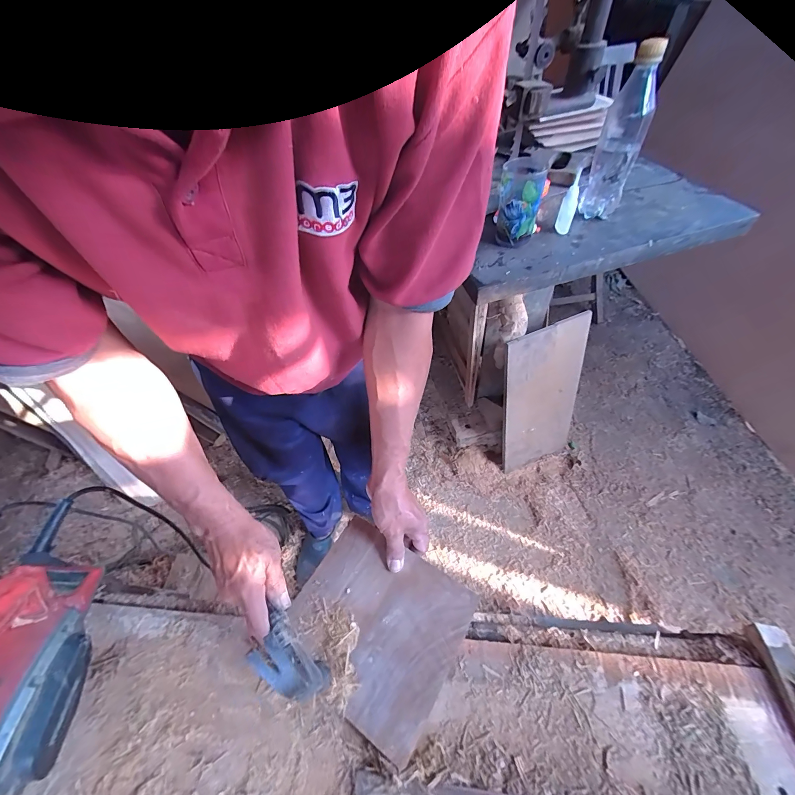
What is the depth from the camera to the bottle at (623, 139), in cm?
53.3
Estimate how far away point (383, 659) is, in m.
0.415
